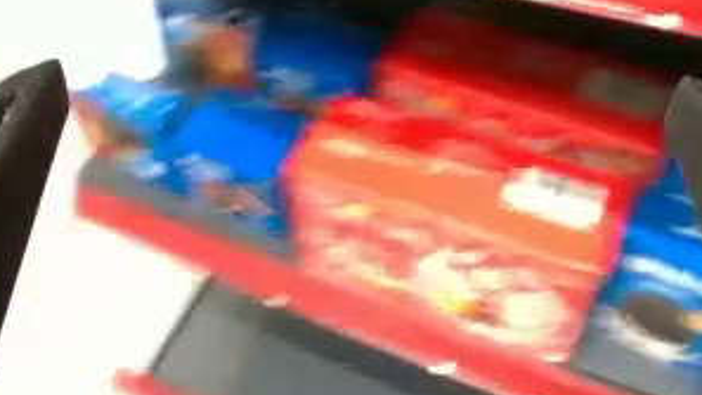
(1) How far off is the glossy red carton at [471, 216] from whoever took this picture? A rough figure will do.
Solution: 0.55 meters
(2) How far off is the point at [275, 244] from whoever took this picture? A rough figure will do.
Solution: 0.73 meters
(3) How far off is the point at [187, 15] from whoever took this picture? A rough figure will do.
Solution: 0.78 meters
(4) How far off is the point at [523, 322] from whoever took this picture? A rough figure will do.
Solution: 0.61 meters
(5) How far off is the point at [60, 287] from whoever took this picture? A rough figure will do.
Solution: 1.29 meters
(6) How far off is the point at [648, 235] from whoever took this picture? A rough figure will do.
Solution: 0.56 meters
